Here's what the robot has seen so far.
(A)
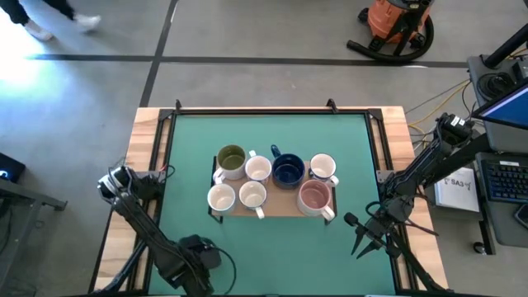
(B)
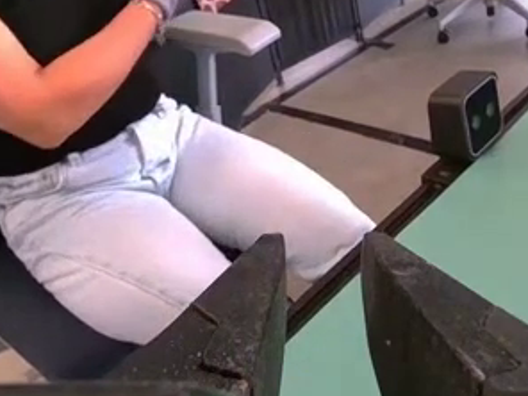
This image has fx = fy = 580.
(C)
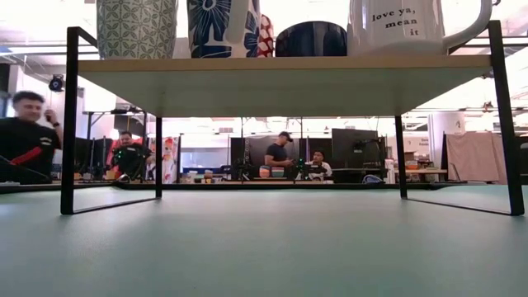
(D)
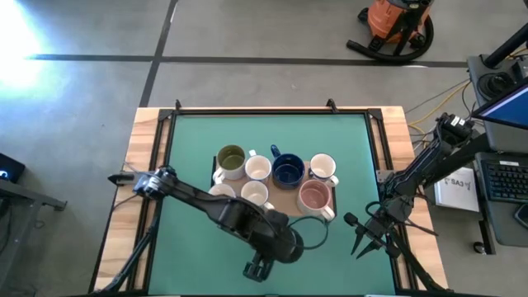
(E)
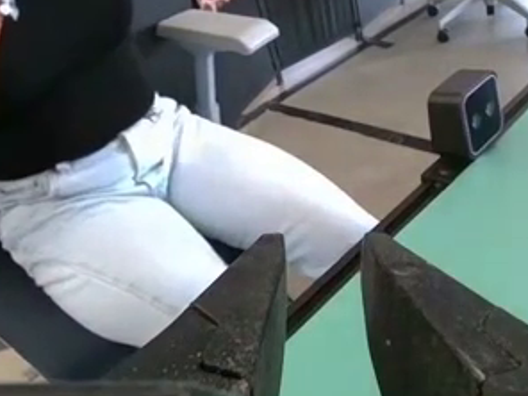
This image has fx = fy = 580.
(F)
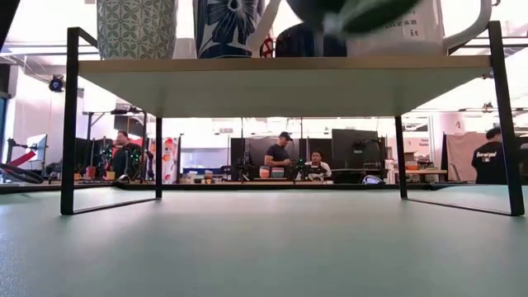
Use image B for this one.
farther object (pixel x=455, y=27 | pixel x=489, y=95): pixel x=455, y=27
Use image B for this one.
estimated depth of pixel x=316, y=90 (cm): 239
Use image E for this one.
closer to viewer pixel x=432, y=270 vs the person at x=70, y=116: pixel x=432, y=270
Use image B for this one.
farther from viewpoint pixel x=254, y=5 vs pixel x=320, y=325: pixel x=254, y=5
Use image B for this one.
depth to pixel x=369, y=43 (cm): 265
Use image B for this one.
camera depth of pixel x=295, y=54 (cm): 248
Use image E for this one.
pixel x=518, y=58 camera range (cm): 217
